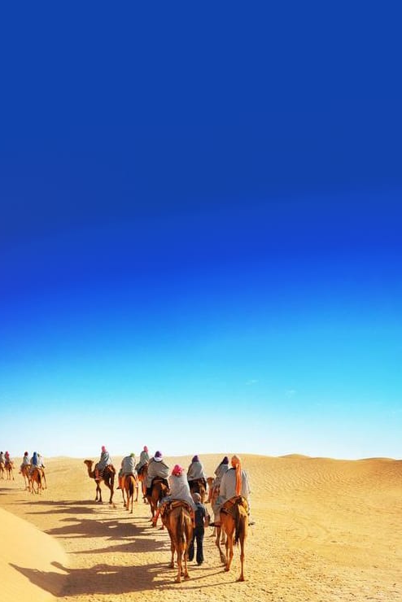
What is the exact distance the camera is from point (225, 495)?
11.1 m

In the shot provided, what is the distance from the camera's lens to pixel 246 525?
10503 mm

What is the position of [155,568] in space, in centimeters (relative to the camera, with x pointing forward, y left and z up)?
(1097, 119, -702)

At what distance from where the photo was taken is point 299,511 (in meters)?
23.4

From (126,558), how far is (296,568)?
469cm

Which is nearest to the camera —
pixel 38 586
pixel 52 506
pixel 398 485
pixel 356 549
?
pixel 38 586

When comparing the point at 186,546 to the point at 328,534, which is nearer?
the point at 186,546

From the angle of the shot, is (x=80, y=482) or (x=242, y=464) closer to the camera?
(x=80, y=482)

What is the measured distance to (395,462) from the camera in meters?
43.9

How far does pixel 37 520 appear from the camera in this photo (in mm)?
18202

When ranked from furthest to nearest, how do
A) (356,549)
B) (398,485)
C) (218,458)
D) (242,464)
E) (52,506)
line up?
1. (218,458)
2. (242,464)
3. (398,485)
4. (52,506)
5. (356,549)

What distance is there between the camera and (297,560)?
12320mm

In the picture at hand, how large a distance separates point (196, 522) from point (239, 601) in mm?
3093

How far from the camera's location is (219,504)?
449 inches

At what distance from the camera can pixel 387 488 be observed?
3189 cm

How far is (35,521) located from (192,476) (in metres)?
7.80

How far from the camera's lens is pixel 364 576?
1078 centimetres

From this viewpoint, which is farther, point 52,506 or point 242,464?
point 242,464

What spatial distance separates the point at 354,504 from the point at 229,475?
18863mm

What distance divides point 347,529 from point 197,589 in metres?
11.6

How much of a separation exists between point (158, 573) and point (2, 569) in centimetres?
361

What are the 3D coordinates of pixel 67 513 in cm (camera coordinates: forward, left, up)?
(2006, 622, -1011)

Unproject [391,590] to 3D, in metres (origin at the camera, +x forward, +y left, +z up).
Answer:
(9.65, -4.37, -6.76)
